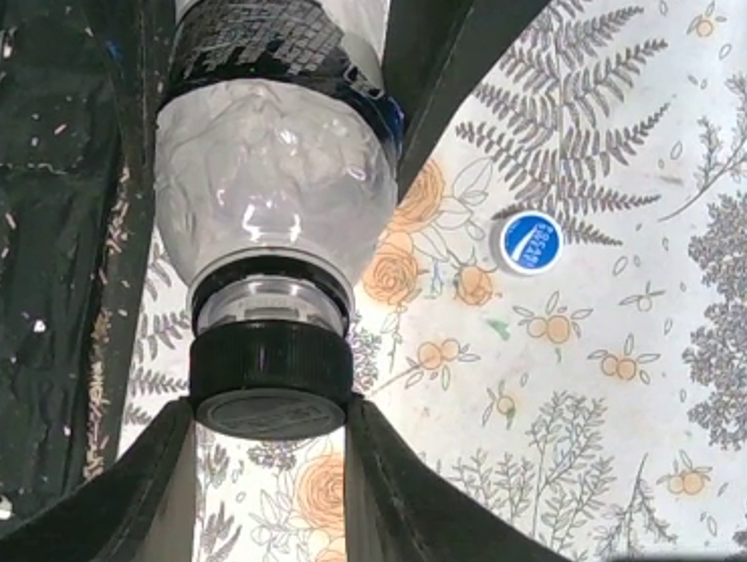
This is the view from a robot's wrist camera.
From the camera's view, to catch the loose blue cap at x=523, y=241 before it topples sideways into the black cap at x=269, y=377, put the support on its right or left side?
Answer:
Left
Which way should I push the loose blue cap at x=523, y=241 to get it farther from the black cap at x=269, y=377: left or right, from the camera's view?
Answer:
Right
If I tell someone to run a cable straight from the camera to one object, which needs less cable, the loose blue cap at x=523, y=241 or the black cap at x=269, y=377?
Answer:
The black cap
Switching sharp focus from the black cap at x=269, y=377 to the loose blue cap at x=523, y=241, should the focus distance move farther or nearer?
Answer:
Farther
